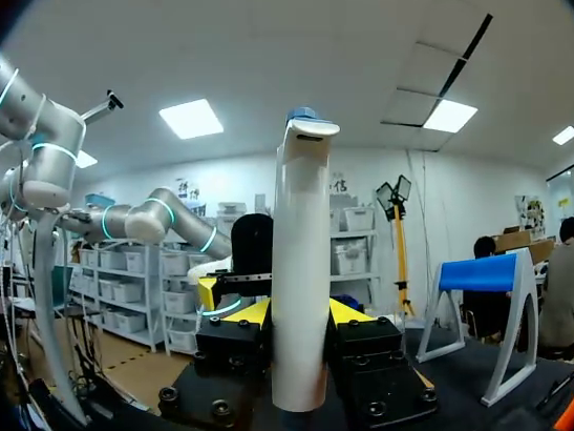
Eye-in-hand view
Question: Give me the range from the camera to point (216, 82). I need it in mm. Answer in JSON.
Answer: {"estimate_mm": 1708}

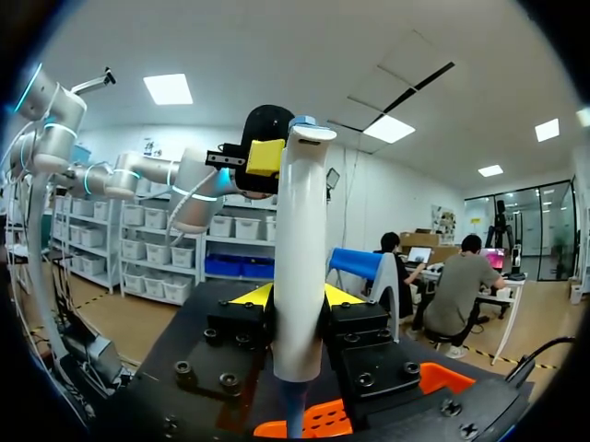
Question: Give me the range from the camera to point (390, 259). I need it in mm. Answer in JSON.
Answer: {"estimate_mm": 414}

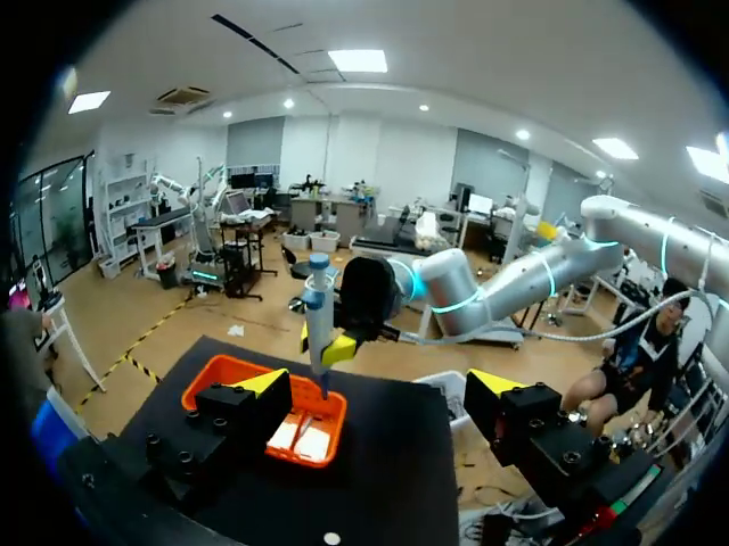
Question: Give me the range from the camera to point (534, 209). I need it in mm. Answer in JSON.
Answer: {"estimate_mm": 1594}

